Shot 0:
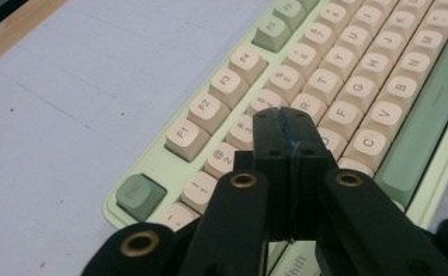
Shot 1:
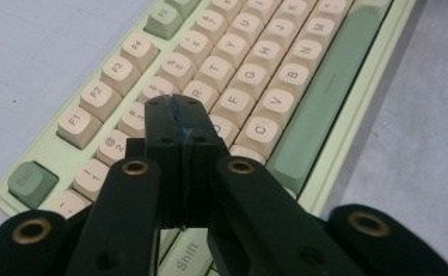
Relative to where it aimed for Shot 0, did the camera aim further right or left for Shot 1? Right.
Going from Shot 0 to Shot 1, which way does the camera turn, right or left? Right.
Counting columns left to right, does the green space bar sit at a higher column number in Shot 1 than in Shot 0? No.
